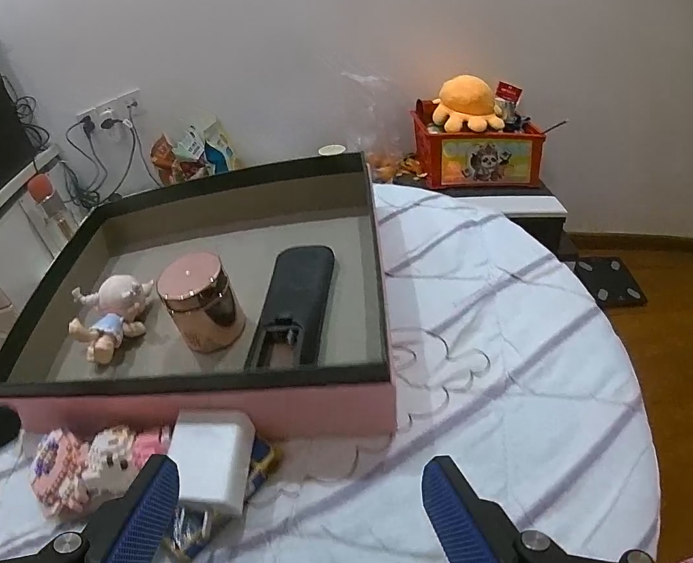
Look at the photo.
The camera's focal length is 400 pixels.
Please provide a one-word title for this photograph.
Trinkets
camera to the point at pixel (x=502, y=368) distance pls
8.4 in
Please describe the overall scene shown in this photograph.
A large open box with a pink exterior and a dark rim rests on a white, patterned cloth with a curved edge, with various small items in and around it. Behind it, an orange octopus plush toy sits on top of a red container near a plain wall, and electrical cables hang from sockets on the left. The gripper's two blue-padded fingers are visible along the bottom edge.
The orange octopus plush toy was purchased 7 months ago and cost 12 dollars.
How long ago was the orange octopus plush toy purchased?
The orange octopus plush toy was purchased 7 months ago.
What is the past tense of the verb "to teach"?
The past tense of "to teach" is "taught".
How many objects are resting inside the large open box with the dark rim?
There are three objects inside the open box.
